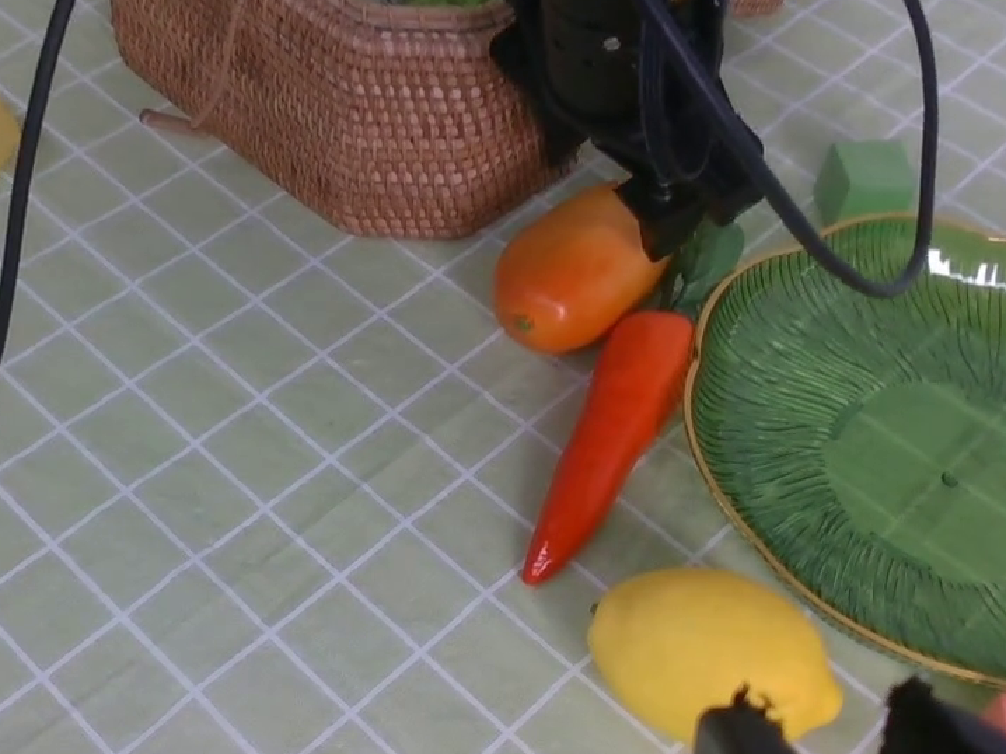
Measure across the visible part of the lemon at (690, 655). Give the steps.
Real size ≈ 8.1 cm
Edge pixels: (594, 661), (825, 649)
Size in pixels = √((825 - 594)² + (661 - 649)²) = 231 px
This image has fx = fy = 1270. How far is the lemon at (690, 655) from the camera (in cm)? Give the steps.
Depth = focal length · real size / size in pixels = 1270 · 8.1 / 231 = 44.5 cm
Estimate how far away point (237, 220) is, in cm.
66.3
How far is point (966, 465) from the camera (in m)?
0.572
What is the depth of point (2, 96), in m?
0.720
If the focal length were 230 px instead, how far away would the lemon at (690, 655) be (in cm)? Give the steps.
Depth = focal length · real size / size in pixels = 230 · 8.1 / 231 = 8.1 cm
